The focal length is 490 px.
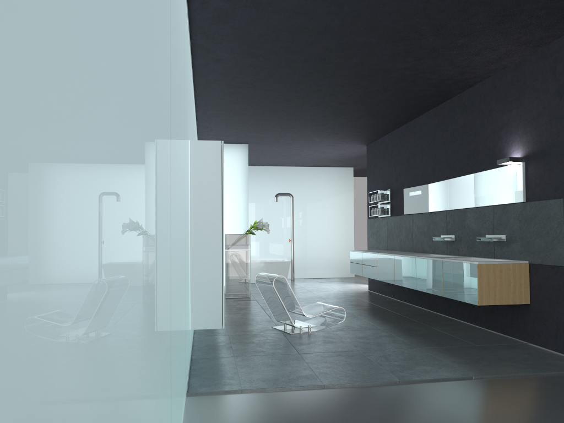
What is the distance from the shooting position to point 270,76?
23.6 ft

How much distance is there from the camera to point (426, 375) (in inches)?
197

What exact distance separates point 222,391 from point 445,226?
5510 millimetres

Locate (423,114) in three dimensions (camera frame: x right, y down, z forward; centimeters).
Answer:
(275, -210, 951)

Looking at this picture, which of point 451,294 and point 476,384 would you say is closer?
point 476,384

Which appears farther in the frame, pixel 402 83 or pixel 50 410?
pixel 402 83

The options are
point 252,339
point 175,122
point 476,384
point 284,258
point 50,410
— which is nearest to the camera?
point 50,410

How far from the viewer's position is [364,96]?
823 cm

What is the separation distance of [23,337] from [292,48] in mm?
6091

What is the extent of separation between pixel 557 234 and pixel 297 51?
12.8ft

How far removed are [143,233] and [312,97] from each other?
23.9ft

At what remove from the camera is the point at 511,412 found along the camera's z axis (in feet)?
13.1

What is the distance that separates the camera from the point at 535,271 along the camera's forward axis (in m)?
6.30

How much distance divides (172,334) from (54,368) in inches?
82.7

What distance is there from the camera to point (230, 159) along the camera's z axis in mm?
12270

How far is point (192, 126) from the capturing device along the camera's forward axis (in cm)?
712

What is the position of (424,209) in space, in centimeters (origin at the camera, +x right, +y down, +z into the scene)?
(273, -24, 936)

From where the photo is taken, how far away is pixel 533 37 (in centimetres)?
584

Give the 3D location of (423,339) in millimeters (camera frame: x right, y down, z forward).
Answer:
(1955, 1617, 6758)

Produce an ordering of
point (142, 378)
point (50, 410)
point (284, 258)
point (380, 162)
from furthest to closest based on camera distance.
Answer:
point (284, 258), point (380, 162), point (142, 378), point (50, 410)

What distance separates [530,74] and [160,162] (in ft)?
19.8

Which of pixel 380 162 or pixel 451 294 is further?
pixel 380 162

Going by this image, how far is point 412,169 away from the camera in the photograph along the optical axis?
1000 cm
